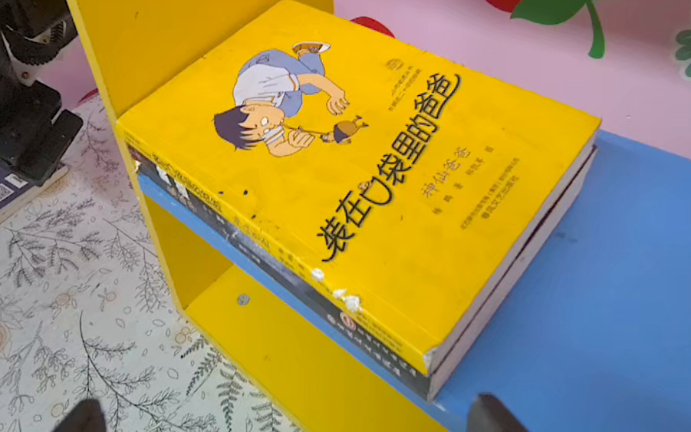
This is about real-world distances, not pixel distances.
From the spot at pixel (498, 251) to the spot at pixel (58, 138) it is 36.0 centimetres.
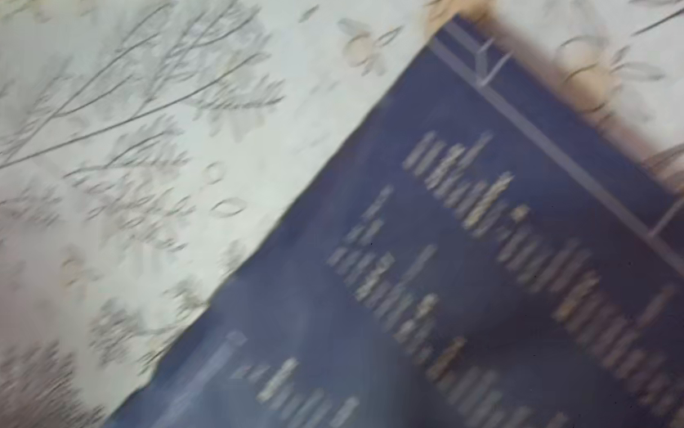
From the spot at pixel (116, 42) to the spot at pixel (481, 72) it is 13.3 centimetres.
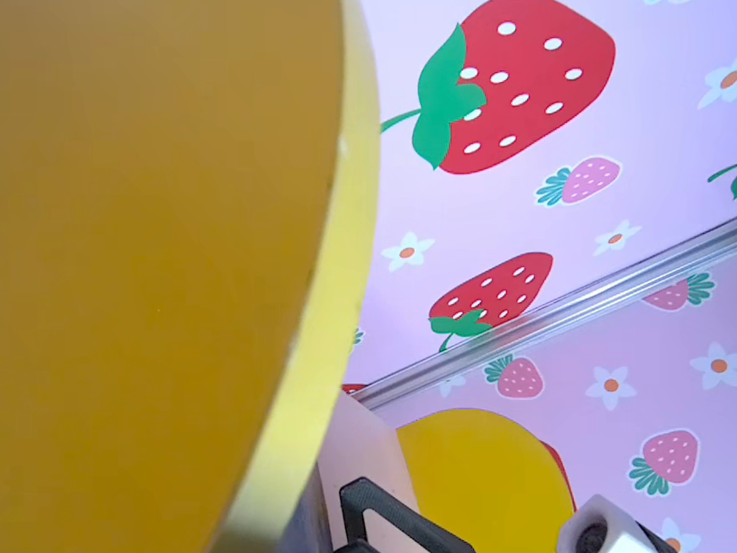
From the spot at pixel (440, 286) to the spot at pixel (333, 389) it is 69.7 centimetres.
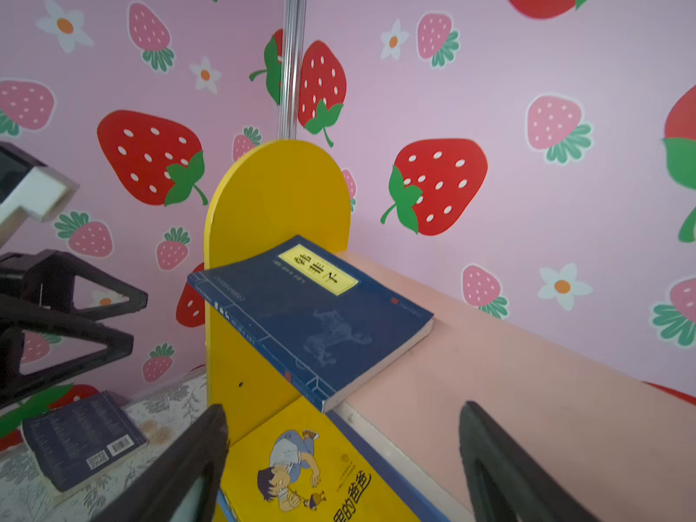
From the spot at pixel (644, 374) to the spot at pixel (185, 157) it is 83.2 centimetres.
